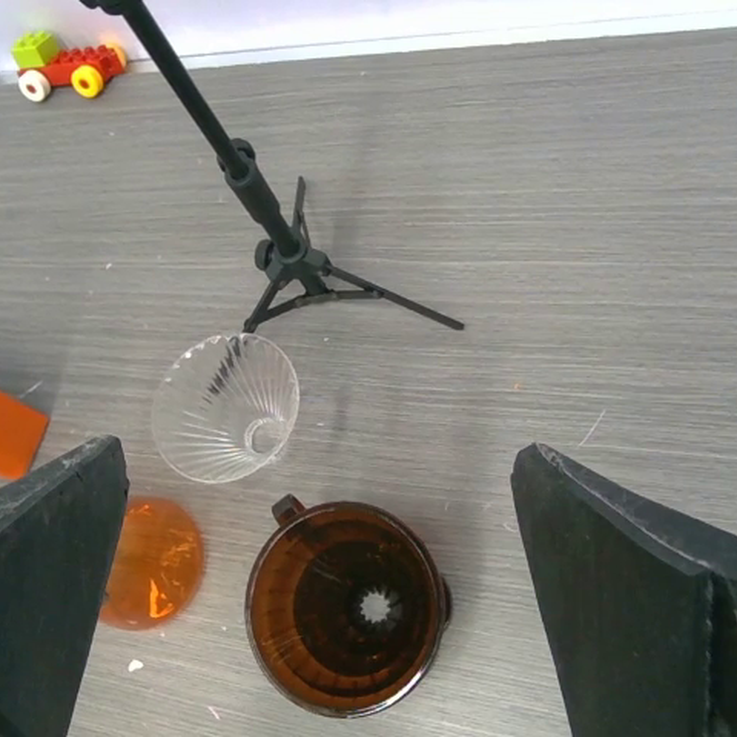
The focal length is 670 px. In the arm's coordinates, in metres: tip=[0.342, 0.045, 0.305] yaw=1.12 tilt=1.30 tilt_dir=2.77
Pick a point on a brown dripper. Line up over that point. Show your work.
Brown dripper: at (346, 598)
Spot straight below the gripper: (435, 574)
Error right in the picture ~ -0.065 m
Error up in the picture ~ -0.003 m
Picture right, in the arm's axes = (cos(yaw), sin(yaw)) = (cos(1.12), sin(1.12)) = (0.436, 0.900)
Picture up, in the arm's axes = (-sin(yaw), cos(yaw)) = (-0.900, 0.436)
Move = error right * picture right + error up * picture up = -0.065 * (0.436, 0.900) + (-0.003) * (-0.900, 0.436) = (-0.026, -0.060) m
New position = tip + move = (0.342, 0.045) + (-0.026, -0.060) = (0.316, -0.015) m
Distance to move = sqrt((-0.026)**2 + (-0.060)**2) = 0.065 m
Lined up to begin with (within 0.02 m)? 0.065 >= 0.02, so no
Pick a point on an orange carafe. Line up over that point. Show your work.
Orange carafe: at (155, 575)
Spot straight below the gripper: (435, 574)
Error right in the picture ~ -0.201 m
Error up in the picture ~ 0.017 m
Picture right, in the arm's axes = (cos(yaw), sin(yaw)) = (cos(1.12), sin(1.12)) = (0.436, 0.900)
Picture up, in the arm's axes = (-sin(yaw), cos(yaw)) = (-0.900, 0.436)
Move = error right * picture right + error up * picture up = -0.201 * (0.436, 0.900) + 0.017 * (-0.900, 0.436) = (-0.103, -0.173) m
New position = tip + move = (0.342, 0.045) + (-0.103, -0.173) = (0.239, -0.128) m
Distance to move = sqrt((-0.103)**2 + (-0.173)**2) = 0.201 m
Lined up to begin with (within 0.02 m)? 0.201 >= 0.02, so no
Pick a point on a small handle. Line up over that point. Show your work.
Small handle: at (287, 507)
Spot straight below the gripper: (435, 574)
Error right in the picture ~ -0.082 m
Error up in the picture ~ 0.040 m
Picture right, in the arm's axes = (cos(yaw), sin(yaw)) = (cos(1.12), sin(1.12)) = (0.436, 0.900)
Picture up, in the arm's axes = (-sin(yaw), cos(yaw)) = (-0.900, 0.436)
Move = error right * picture right + error up * picture up = -0.082 * (0.436, 0.900) + 0.040 * (-0.900, 0.436) = (-0.072, -0.056) m
New position = tip + move = (0.342, 0.045) + (-0.072, -0.056) = (0.270, -0.011) m
Distance to move = sqrt((-0.072)**2 + (-0.056)**2) = 0.091 m
Lined up to begin with (within 0.02 m)? 0.091 >= 0.02, so no
